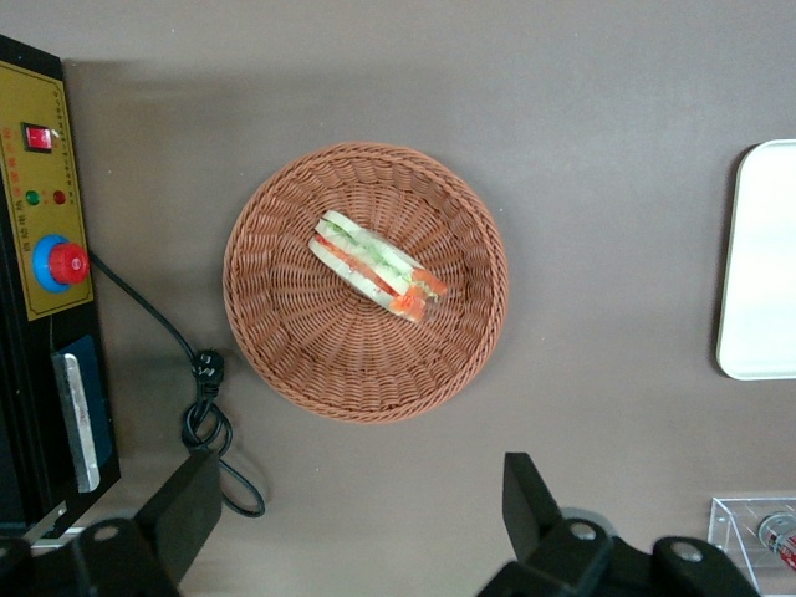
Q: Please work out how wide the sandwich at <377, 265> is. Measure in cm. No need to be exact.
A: Just about 5 centimetres.
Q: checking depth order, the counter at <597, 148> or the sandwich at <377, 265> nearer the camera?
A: Should be the sandwich.
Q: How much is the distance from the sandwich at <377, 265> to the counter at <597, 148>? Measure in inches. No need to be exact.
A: Estimated: 11 inches.
